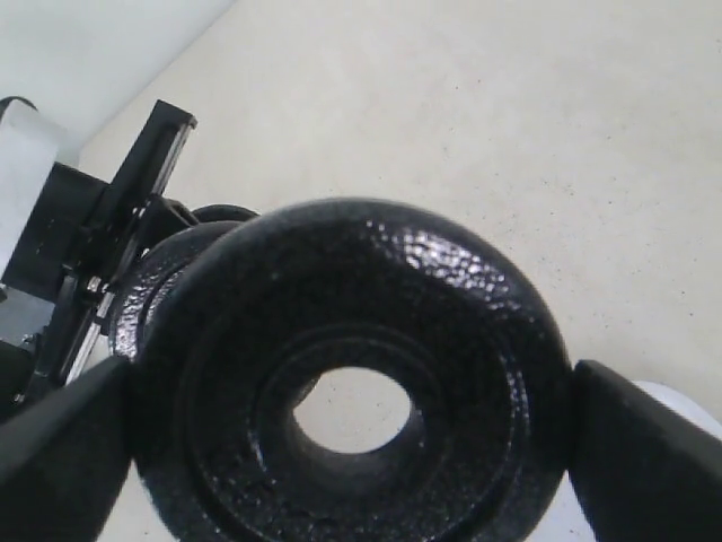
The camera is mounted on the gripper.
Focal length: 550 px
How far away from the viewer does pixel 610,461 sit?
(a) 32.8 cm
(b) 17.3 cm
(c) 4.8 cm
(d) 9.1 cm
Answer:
d
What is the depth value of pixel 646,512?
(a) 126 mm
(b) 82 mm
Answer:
b
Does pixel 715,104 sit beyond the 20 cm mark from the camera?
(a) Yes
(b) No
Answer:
a
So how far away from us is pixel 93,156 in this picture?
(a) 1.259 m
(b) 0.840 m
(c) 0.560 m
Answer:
b
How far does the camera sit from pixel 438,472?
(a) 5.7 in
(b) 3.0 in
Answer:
b
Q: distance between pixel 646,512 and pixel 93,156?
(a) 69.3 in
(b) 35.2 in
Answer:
b
